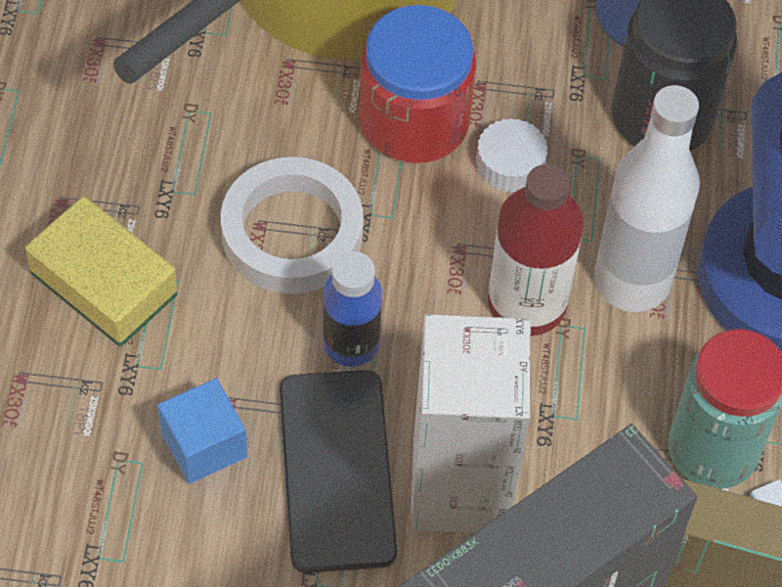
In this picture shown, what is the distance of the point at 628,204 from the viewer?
153.3 cm

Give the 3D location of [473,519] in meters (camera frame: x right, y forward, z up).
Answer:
(0.058, 1.529, -0.159)

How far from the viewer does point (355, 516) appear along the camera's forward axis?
5.071 ft

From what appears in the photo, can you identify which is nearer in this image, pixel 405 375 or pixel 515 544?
pixel 515 544

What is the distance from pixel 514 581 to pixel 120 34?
727mm

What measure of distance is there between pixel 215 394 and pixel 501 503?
21.9 centimetres

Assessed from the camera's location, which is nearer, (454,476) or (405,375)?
(454,476)

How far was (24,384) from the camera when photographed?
5.247 ft

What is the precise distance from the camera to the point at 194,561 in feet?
5.031

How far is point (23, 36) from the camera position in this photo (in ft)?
5.766

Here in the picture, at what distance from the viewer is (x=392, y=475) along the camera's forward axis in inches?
61.86

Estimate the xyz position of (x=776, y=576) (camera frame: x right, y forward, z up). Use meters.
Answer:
(0.248, 1.393, -0.182)

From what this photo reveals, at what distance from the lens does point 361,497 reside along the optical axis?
1.553 meters

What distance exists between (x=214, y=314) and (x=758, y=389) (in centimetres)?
41.8

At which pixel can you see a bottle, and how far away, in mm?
(352, 310), 1547 mm

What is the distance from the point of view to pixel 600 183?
1.703 metres

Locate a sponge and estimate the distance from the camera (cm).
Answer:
[102,270], 160.4 cm

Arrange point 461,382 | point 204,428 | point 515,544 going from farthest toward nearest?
point 204,428 → point 461,382 → point 515,544

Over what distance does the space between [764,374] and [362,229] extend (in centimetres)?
34.5
